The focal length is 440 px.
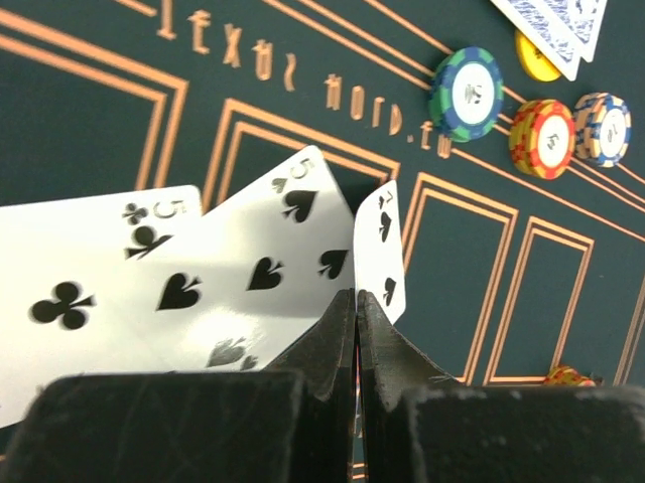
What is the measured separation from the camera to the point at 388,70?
17.9 cm

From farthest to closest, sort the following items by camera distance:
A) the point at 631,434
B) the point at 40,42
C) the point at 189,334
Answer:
1. the point at 189,334
2. the point at 40,42
3. the point at 631,434

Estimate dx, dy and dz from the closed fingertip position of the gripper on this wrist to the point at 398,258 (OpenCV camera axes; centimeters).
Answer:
(2.3, -2.1, 4.6)

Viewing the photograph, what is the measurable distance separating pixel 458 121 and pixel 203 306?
131 millimetres

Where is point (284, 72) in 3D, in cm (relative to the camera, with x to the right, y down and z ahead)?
(-1.3, -6.0, 15.7)

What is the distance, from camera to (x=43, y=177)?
5.06 inches

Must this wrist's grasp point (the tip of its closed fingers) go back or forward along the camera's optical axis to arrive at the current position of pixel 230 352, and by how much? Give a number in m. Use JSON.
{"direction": "forward", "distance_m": 0.018}

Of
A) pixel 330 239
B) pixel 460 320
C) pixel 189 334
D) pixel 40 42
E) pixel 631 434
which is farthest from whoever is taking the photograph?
pixel 460 320

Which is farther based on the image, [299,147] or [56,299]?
[299,147]

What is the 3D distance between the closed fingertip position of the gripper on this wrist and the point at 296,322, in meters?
0.038

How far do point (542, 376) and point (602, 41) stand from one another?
0.217 m

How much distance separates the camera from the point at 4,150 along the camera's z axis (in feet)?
0.405

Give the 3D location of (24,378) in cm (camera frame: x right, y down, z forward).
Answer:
(-8.7, 4.1, 13.5)

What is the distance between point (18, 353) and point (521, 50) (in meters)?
0.241

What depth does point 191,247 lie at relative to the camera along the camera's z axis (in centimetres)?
15.2

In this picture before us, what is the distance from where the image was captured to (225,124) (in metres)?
0.151

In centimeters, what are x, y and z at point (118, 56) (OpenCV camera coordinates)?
(-5.9, -5.4, 13.2)

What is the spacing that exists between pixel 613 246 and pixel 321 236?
0.246m

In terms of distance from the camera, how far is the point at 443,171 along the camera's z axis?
204 millimetres

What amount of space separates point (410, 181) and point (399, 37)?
0.060 meters

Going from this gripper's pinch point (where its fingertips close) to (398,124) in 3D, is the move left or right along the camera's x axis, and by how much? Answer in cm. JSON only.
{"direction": "right", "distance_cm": 2.2}

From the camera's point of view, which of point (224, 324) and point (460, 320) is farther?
point (460, 320)

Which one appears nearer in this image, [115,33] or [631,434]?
[631,434]

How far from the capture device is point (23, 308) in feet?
0.432

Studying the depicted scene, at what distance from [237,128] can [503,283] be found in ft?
0.563

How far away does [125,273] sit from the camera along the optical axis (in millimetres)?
143

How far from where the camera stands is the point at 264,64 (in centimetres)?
15.3
